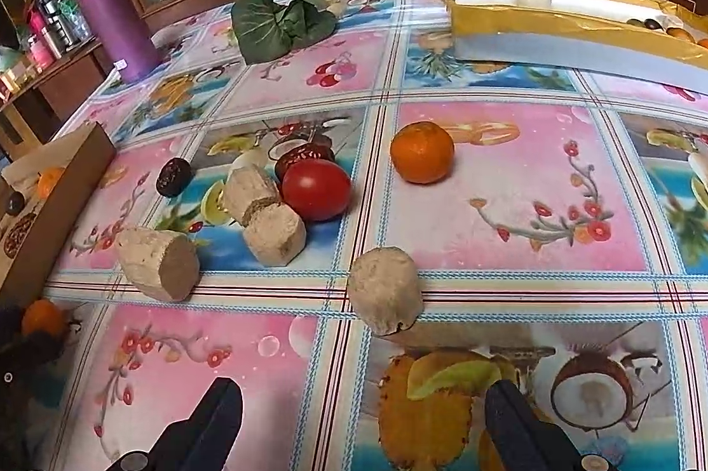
If the red tomato at (316,185) and the purple bottle at (112,16) exchange spots in this image, where does the purple bottle at (112,16) sit relative to the red tomato at (316,185), right or left? Answer: right
Of left or right, which half of the picture lacks the purple bottle at (112,16)? Answer: right
Suppose a person claims the red tomato at (316,185) is farther from the lens than the purple bottle at (112,16). Is that person right or wrong? Answer: wrong
